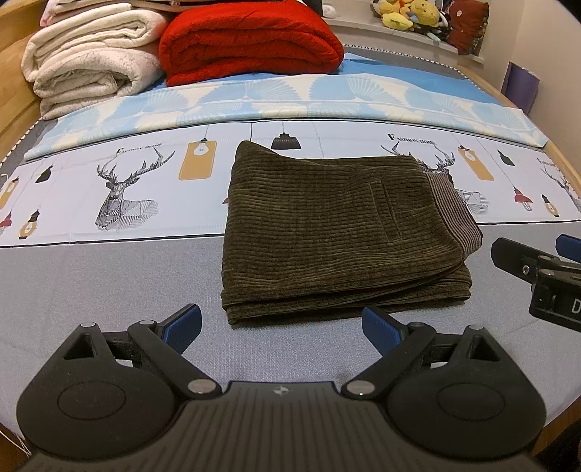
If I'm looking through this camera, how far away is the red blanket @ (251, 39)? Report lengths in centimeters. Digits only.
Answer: 63.1
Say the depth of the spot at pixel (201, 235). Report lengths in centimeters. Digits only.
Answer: 38.0
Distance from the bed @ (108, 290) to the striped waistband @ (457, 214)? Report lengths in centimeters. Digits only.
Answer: 48.9
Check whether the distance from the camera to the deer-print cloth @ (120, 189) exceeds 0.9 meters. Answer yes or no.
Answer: no
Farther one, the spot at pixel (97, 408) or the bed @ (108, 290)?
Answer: bed @ (108, 290)
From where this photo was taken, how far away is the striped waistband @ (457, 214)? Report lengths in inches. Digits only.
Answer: 12.1
